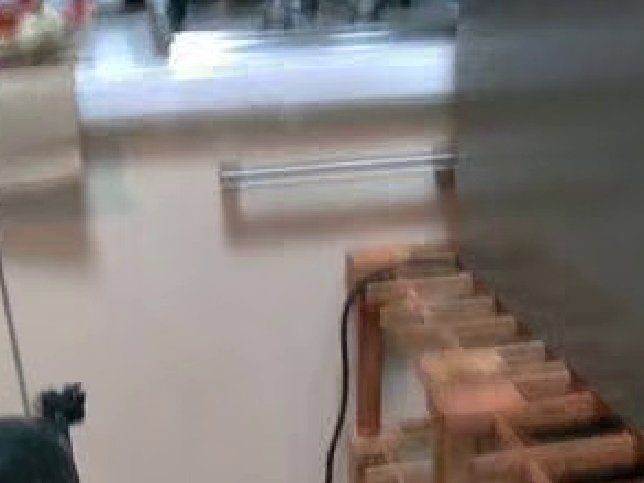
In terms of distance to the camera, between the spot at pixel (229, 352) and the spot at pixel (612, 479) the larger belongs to the spot at pixel (229, 352).
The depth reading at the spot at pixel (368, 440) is 81.2 cm.
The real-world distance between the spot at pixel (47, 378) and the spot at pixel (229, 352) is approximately 15.9 cm.
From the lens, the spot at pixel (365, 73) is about 71.0 cm away.
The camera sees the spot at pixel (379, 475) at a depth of 81.6 cm.
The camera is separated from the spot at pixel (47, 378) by 75.7 cm.
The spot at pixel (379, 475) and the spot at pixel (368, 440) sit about 3.6 cm from each other.
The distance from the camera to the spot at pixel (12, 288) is 72.4 cm.
